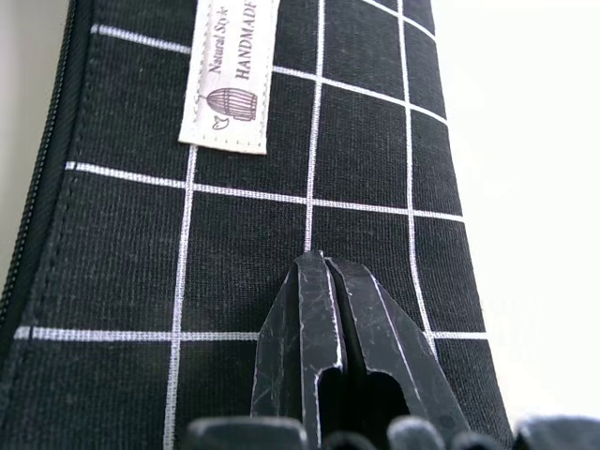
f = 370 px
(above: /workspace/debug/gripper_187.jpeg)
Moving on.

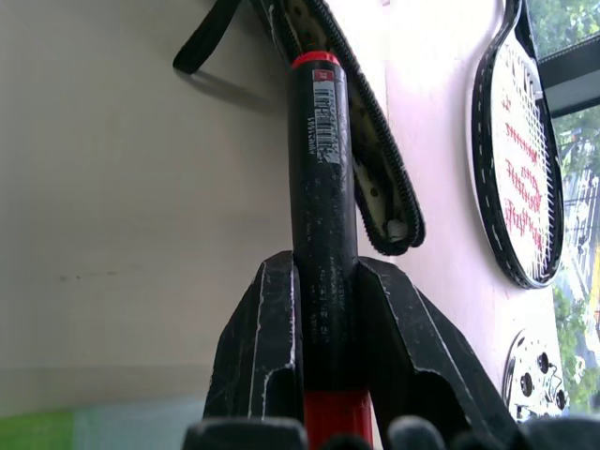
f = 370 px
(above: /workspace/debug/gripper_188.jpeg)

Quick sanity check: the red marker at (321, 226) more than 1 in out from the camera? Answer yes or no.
yes
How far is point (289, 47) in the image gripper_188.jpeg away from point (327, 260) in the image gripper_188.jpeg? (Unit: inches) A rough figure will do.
4
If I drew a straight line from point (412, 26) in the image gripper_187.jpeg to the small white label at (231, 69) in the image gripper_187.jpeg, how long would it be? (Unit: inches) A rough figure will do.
3
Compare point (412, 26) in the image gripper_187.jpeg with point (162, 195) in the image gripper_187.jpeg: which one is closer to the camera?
point (162, 195) in the image gripper_187.jpeg
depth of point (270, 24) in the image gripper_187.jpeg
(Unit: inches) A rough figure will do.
4
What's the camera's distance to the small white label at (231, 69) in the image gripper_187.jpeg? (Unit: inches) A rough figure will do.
4
